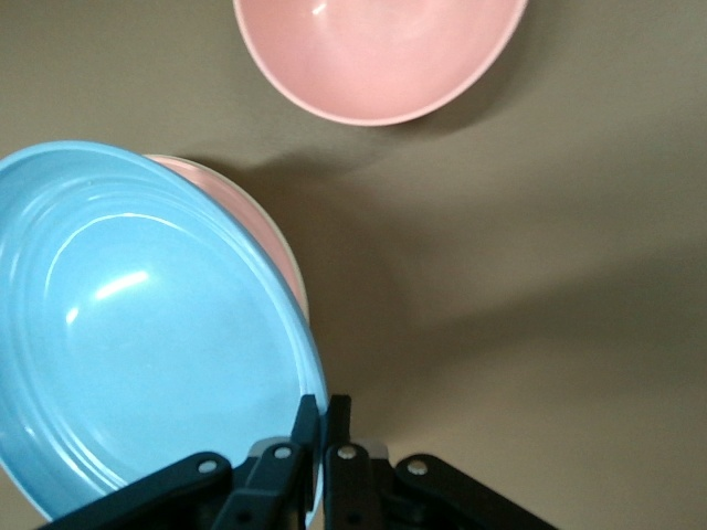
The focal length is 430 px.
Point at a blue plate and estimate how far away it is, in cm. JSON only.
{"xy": [156, 339], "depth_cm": 16.1}
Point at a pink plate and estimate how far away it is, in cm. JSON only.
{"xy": [357, 61], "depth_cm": 23.5}
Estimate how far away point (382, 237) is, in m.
0.264
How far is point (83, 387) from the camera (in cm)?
16.8
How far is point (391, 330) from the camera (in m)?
0.275
